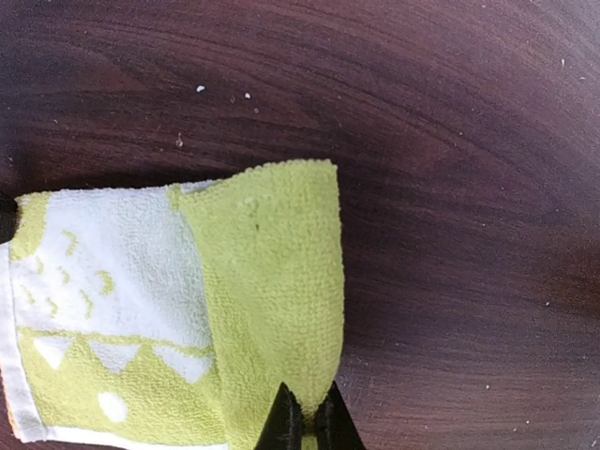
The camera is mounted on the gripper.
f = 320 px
**Question:** The point at (156, 142) and the point at (247, 262): which one is nearer to the camera?
**Answer:** The point at (247, 262).

**Question:** The point at (505, 211) and the point at (71, 397): which one is nearer to the camera?
**Answer:** The point at (71, 397).

**Question:** Please tell me the depth of the point at (124, 354) as seen from the camera.
**Answer:** Approx. 0.106 meters.

**Question:** From the camera, how far is the point at (67, 436)?
**Answer:** Approx. 0.100 meters.

